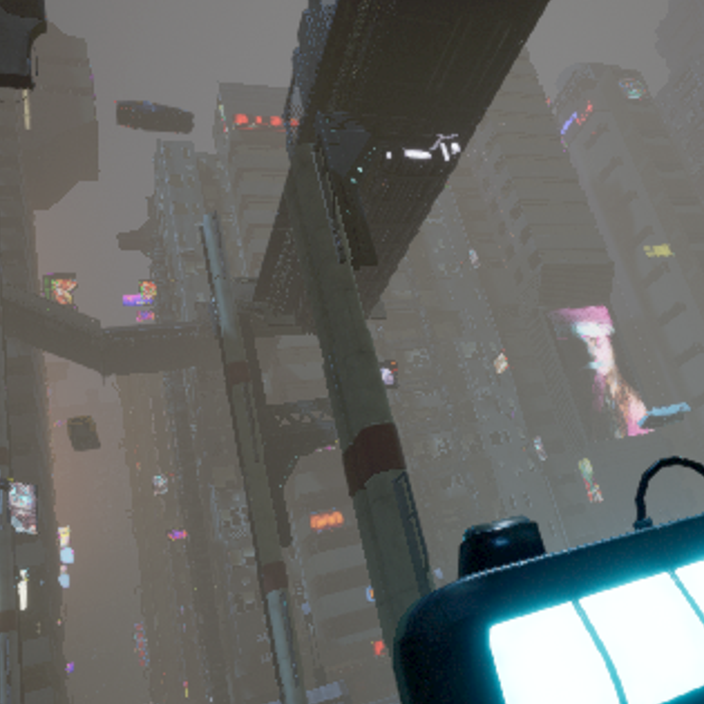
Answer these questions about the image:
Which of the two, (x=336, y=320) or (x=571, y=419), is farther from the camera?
(x=571, y=419)

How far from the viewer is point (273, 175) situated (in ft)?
221

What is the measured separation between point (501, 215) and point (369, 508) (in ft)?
208

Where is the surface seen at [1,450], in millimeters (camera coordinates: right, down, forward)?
(-19094, 5531, 44509)

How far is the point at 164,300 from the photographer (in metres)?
62.2

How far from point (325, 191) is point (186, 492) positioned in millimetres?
41238

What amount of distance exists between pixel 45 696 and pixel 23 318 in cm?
2350

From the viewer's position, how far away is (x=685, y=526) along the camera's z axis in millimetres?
1729

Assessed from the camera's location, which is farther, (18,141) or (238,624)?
(18,141)

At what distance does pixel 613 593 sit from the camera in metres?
1.60

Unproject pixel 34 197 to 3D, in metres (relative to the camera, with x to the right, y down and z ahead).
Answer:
(-29.21, -14.73, 74.79)

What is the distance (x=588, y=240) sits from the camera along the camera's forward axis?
7197cm

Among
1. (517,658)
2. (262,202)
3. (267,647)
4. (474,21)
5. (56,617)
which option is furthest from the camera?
(262,202)

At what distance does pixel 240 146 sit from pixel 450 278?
900 inches

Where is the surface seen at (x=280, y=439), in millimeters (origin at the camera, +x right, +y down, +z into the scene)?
(-2894, 3919, 33277)

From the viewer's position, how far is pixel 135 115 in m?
46.7

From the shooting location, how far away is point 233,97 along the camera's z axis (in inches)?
2749

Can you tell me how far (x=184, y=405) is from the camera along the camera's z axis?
5857 cm

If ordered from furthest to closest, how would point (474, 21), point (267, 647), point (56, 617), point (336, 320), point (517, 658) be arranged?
point (56, 617), point (267, 647), point (474, 21), point (336, 320), point (517, 658)

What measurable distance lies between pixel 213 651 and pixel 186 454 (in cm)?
1418

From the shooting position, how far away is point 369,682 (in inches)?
2067

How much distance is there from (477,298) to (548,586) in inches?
2775

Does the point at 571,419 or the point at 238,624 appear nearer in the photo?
the point at 238,624
